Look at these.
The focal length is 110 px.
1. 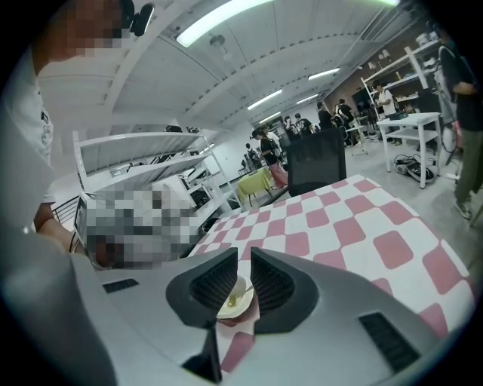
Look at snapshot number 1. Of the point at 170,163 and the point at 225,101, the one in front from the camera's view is the point at 170,163.
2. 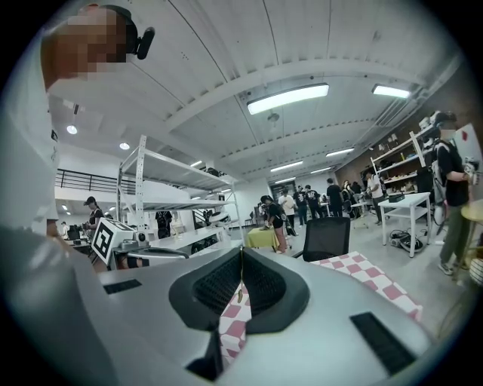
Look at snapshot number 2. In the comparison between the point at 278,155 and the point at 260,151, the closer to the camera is the point at 260,151.
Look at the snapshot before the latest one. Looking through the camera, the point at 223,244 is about 0.44 m away.
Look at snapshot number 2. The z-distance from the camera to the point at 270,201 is 2.72 m.
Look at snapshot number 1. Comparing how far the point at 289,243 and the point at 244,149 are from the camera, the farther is the point at 244,149.
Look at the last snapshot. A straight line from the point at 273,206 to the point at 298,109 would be 2.19 m long.
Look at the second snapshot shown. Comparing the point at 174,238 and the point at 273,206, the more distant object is the point at 273,206.
